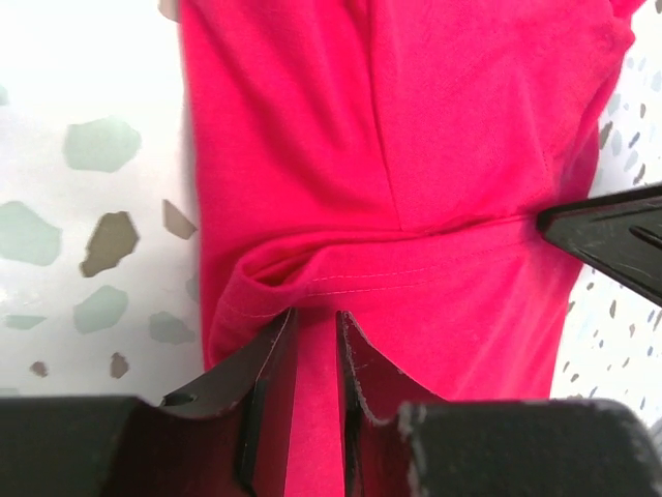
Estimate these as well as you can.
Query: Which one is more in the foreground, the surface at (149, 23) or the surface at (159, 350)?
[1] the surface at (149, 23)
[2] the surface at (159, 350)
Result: 1
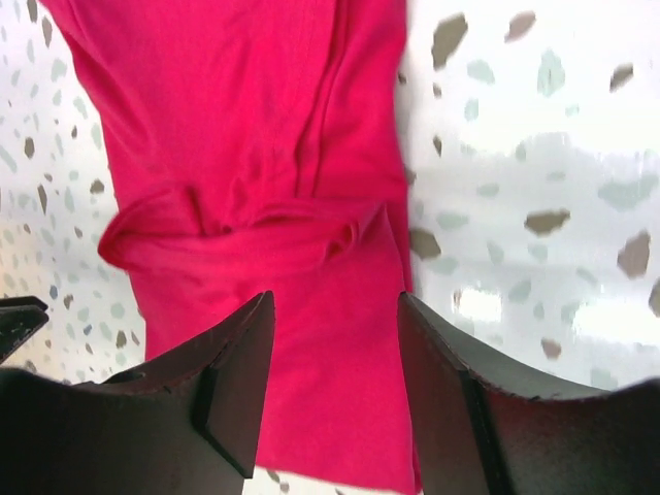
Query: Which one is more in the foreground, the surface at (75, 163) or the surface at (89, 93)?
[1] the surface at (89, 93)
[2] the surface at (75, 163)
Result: 1
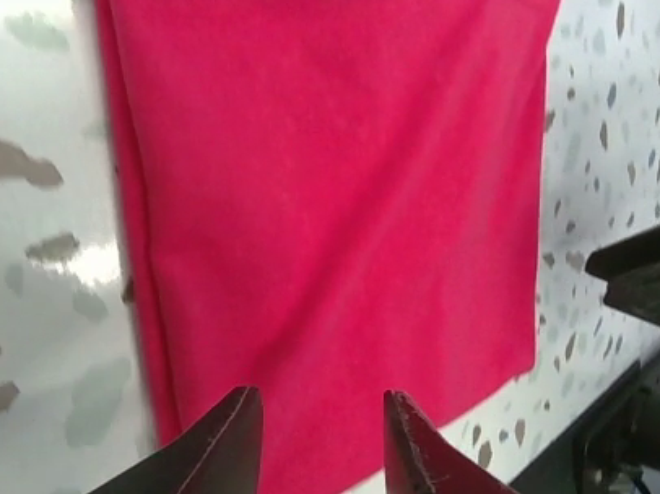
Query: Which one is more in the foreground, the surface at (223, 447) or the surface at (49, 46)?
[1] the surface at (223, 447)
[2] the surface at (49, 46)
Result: 1
